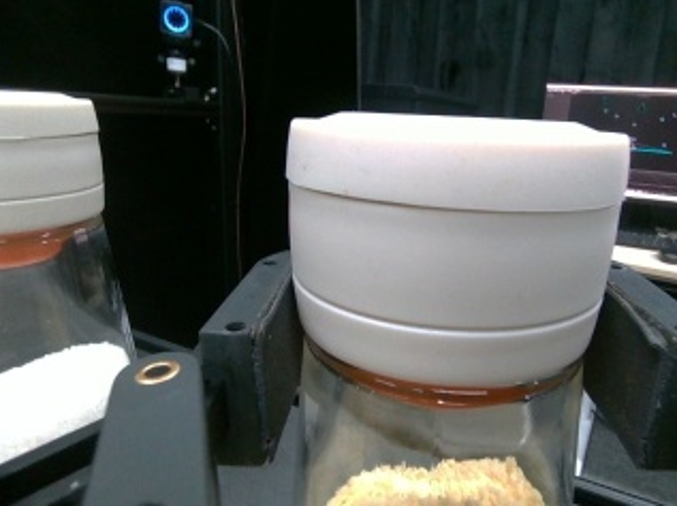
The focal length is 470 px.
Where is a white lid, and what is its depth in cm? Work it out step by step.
Position in the image: (22, 135)
Edges: (24, 92), (24, 229)
Size in pixels = 229 - 92 = 137 px
Real size ~ 3.5 cm
Depth = focal length * real size / size in pixels = 470 * 3.5 / 137 = 12.0 cm
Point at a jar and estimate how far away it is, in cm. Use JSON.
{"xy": [39, 351], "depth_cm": 13.1}
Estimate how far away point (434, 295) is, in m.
0.06
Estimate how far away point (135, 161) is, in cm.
109.0
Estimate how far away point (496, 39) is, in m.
2.02
